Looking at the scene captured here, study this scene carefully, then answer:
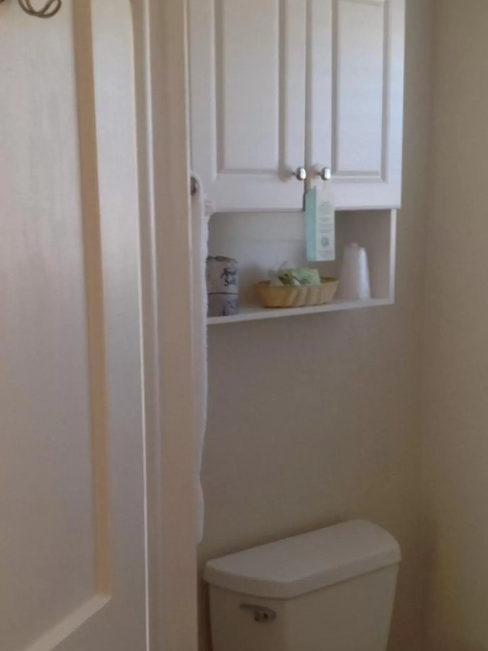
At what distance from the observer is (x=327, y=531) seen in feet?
7.12

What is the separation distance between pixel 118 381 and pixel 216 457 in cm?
90

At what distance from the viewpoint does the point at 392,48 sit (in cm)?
200

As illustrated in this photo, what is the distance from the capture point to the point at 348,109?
6.39 ft

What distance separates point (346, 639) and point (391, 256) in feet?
2.90

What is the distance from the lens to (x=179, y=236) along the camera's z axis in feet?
4.37

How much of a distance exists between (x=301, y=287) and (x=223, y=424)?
1.17ft

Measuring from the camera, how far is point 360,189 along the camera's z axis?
1.98 meters

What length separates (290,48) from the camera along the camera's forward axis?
6.05 ft

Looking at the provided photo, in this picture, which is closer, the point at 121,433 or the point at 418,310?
the point at 121,433

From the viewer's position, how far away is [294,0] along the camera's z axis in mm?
1831

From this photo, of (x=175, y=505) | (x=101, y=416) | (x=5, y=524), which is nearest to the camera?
(x=5, y=524)

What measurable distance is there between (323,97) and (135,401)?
0.95 metres

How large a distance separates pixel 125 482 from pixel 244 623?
35.3 inches

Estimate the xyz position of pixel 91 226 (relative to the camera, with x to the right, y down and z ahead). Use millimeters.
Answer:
(-177, -114, 1072)

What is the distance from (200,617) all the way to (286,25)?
4.20ft

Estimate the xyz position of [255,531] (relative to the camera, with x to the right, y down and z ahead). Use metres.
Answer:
(0.03, 0.48, 2.11)

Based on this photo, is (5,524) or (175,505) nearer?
(5,524)

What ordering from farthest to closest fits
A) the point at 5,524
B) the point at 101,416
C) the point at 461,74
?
the point at 461,74, the point at 101,416, the point at 5,524

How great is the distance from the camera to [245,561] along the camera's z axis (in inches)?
78.7

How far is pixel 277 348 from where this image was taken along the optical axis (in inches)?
82.9

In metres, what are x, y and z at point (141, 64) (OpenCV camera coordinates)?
(-0.14, -0.35, 1.23)

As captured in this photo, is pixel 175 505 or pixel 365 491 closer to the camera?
pixel 175 505
